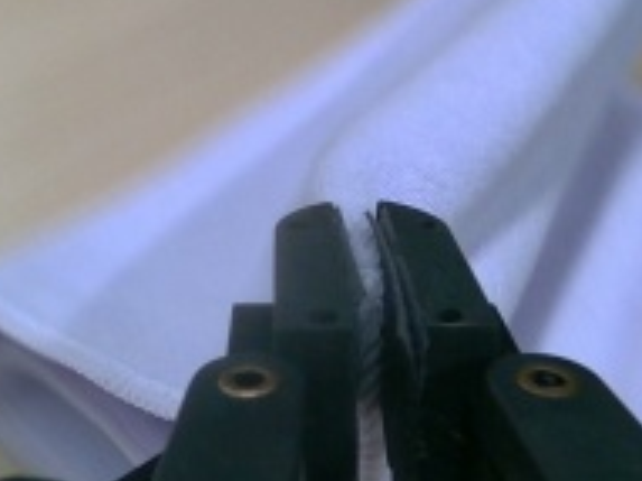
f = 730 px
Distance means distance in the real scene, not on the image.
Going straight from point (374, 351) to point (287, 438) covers 0.033 meters.
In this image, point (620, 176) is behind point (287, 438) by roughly 0.332 meters.
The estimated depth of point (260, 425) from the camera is 0.065 meters.
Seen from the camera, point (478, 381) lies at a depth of 0.076 meters.
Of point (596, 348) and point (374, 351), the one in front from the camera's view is point (374, 351).
